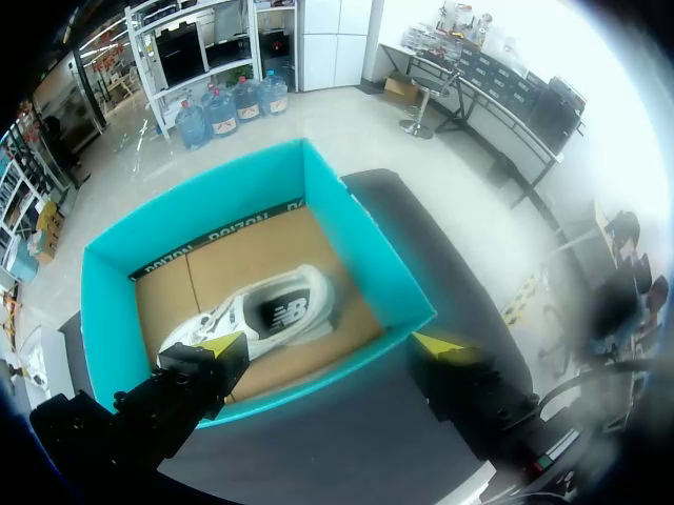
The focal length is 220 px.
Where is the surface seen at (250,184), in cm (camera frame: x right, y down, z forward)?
(-12.2, -10.7, 31.2)

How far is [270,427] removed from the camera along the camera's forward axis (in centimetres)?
24.8

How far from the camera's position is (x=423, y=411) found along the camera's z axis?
0.27 m

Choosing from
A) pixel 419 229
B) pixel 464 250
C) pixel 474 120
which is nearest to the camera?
pixel 419 229

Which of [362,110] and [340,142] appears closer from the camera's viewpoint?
[340,142]

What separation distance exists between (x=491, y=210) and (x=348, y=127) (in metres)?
1.50

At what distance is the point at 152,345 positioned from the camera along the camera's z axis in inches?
10.76

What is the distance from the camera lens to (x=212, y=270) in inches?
13.69

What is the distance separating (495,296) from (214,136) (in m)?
2.69

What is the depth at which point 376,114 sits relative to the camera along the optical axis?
201.2 cm

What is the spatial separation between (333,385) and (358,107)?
8.362 ft

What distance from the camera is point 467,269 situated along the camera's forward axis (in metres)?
0.38

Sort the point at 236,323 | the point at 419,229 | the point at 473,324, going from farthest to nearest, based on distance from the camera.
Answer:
1. the point at 419,229
2. the point at 473,324
3. the point at 236,323

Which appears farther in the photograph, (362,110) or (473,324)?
(362,110)

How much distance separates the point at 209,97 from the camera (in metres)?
1.43

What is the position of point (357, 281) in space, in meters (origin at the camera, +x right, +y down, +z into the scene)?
(0.042, 0.041, 0.341)

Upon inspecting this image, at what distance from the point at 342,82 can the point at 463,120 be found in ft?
5.24

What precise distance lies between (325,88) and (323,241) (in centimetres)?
280.0

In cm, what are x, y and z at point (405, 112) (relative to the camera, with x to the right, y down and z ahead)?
(88.3, -166.7, 209.1)

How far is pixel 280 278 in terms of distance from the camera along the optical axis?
0.842 feet

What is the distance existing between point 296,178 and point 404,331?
0.28 meters

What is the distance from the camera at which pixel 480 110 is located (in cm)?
173.8

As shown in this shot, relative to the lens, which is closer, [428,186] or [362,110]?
[428,186]
